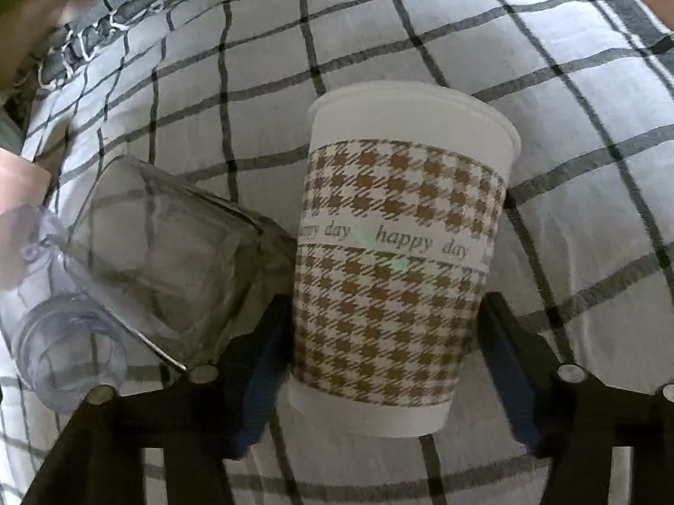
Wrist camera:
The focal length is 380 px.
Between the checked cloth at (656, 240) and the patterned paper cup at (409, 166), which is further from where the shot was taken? the checked cloth
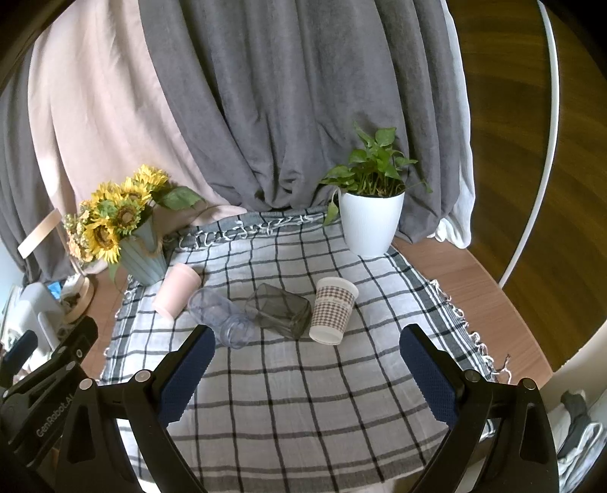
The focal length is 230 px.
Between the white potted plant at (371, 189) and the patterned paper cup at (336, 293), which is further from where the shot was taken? the white potted plant
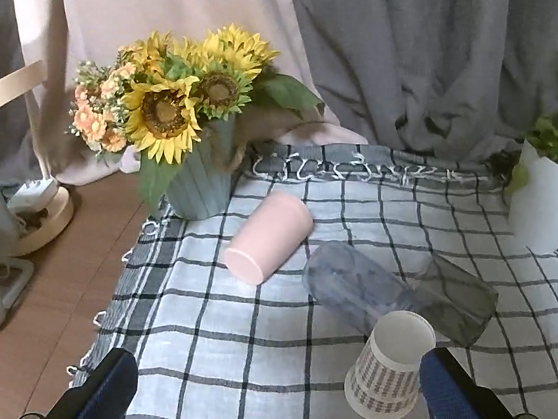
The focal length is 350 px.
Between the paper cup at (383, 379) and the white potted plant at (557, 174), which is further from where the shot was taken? the white potted plant
